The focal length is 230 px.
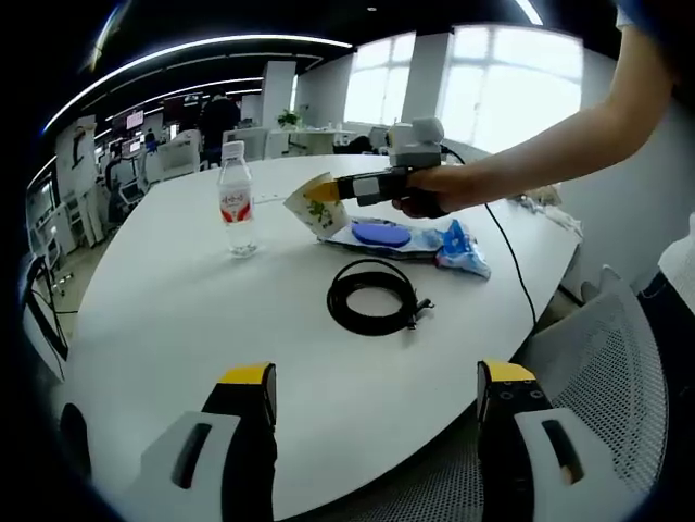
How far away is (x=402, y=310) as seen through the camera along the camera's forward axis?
267mm

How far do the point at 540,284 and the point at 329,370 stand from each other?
43.3cm

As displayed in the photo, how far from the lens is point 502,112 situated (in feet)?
5.652

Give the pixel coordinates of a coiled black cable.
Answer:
(373, 295)

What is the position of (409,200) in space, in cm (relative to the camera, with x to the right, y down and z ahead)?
(5.6, -9.6, 31.2)

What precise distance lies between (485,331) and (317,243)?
29.8 centimetres

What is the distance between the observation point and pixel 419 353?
0.234m

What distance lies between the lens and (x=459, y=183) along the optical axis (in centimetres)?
26.0

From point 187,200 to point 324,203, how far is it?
0.530 meters

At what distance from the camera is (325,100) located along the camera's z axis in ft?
13.946

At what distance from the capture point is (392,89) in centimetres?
282.0

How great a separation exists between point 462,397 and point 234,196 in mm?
367

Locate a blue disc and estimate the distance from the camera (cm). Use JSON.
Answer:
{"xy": [381, 233], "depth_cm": 41.7}

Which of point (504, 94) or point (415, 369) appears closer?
point (415, 369)

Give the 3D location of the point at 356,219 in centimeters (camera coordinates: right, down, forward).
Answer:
(-2.7, -10.0, 45.7)

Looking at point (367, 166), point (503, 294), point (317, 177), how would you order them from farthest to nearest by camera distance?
point (367, 166), point (503, 294), point (317, 177)

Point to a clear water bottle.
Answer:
(237, 199)

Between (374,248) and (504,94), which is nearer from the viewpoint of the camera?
(374,248)

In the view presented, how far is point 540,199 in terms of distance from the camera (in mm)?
1178

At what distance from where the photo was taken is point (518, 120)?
5.321ft
